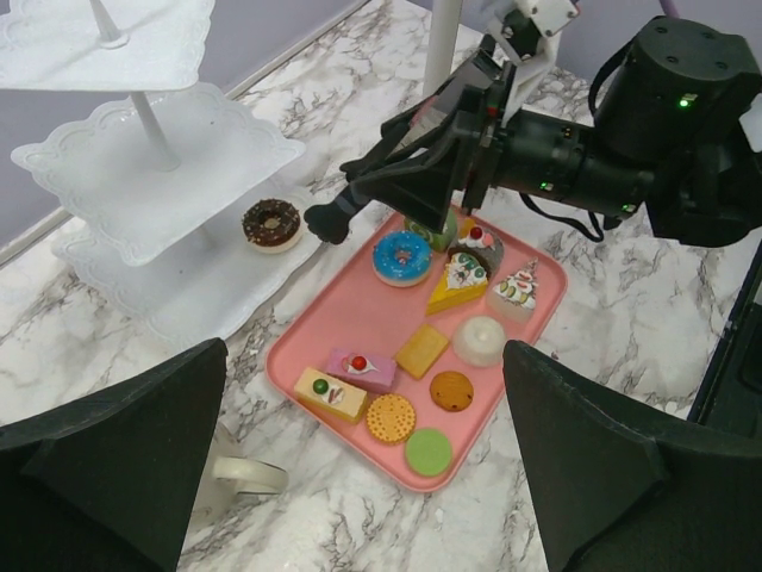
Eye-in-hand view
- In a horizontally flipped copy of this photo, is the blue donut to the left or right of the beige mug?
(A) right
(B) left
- (B)
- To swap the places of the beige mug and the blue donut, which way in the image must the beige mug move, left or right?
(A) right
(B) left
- (A)
